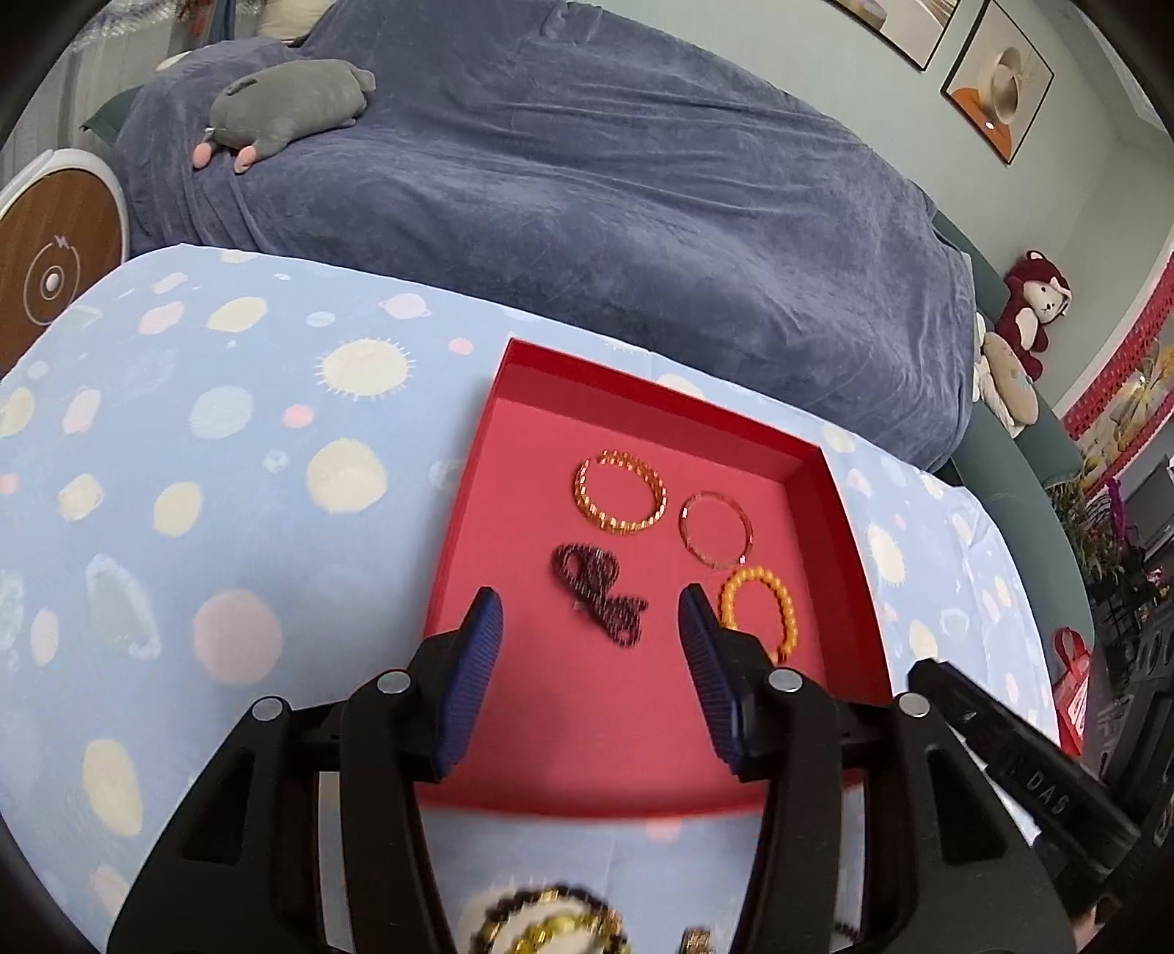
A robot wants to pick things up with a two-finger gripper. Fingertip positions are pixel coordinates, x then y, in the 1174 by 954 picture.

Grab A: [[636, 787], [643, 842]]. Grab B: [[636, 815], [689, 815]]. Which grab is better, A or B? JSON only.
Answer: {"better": "A", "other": "too_narrow"}

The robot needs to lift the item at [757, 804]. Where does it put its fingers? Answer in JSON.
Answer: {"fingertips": [[654, 839], [655, 790]]}

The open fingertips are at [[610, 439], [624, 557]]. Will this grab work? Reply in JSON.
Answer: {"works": false, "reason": "blocked"}

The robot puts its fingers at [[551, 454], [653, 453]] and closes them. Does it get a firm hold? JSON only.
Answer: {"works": false, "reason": "slips"}

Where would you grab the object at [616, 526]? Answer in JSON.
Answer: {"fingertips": [[564, 456], [673, 528]]}

